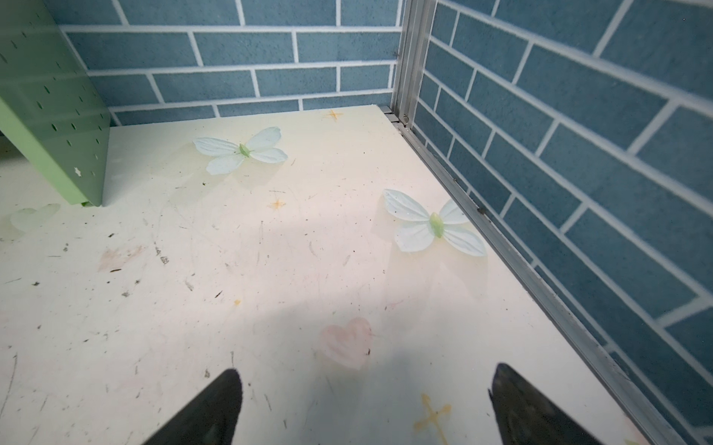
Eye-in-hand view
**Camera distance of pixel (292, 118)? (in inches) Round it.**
About 15 inches.

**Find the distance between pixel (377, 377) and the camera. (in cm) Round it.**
About 16 centimeters.

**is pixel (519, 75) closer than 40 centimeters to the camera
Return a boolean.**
True

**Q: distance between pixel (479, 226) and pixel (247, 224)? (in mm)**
About 248 millimeters.

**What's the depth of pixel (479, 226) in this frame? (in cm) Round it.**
About 29 centimeters.

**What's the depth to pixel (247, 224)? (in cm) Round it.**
About 24 centimeters.

